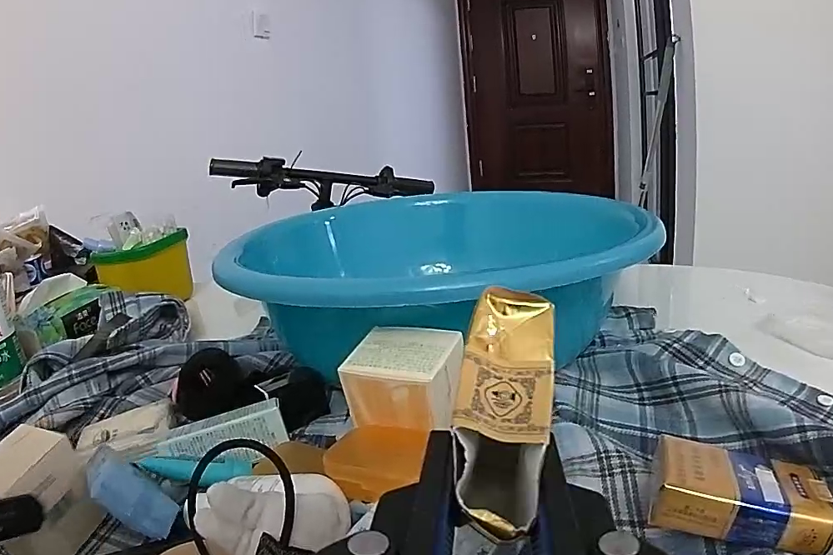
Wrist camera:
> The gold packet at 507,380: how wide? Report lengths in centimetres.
2.1
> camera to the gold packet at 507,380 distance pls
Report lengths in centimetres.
11.2
